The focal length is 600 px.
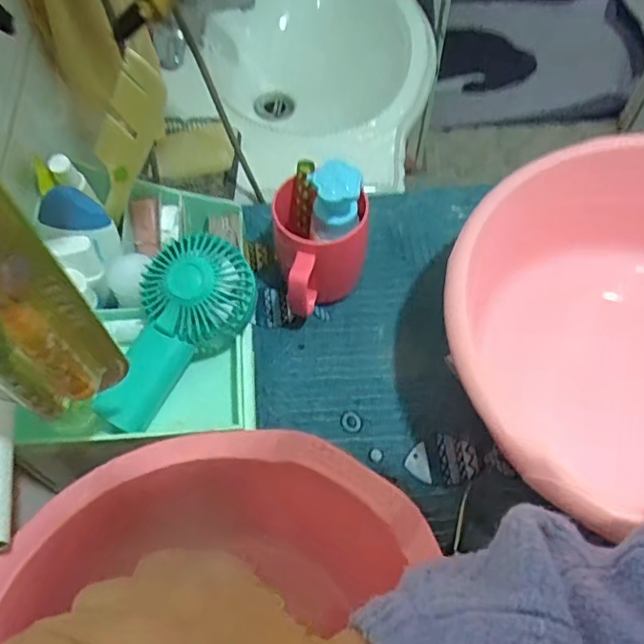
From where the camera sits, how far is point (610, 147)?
497 millimetres

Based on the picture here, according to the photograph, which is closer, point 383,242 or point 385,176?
point 383,242

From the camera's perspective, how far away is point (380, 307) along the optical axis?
57.3 centimetres

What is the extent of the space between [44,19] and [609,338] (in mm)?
607

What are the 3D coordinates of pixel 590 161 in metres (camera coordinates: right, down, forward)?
(0.217, -0.130, 0.488)

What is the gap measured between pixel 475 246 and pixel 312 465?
0.866 feet

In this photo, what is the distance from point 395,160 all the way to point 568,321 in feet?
0.907

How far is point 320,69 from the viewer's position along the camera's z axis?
1120mm

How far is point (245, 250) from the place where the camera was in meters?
0.595

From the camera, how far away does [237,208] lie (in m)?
0.585

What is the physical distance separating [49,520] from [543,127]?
164.0 cm

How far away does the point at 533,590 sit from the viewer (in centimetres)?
20.2

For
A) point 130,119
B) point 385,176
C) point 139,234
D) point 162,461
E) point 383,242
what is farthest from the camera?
point 385,176

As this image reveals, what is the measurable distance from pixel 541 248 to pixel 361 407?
0.215 meters

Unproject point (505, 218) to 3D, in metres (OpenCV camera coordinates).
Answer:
(0.155, -0.087, 0.508)

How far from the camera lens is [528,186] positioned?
19.12 inches

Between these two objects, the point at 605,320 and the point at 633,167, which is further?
the point at 605,320

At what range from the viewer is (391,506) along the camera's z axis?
1.183 ft

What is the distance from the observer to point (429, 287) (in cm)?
57.8

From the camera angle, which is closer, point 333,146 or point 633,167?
point 633,167

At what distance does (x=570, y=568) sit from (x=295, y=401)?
0.320m

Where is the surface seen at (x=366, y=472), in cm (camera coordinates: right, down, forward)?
(2.7, 9.3, 37.4)

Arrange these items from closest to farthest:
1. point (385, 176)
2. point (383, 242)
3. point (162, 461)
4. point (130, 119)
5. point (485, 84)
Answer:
point (162, 461) → point (130, 119) → point (383, 242) → point (385, 176) → point (485, 84)
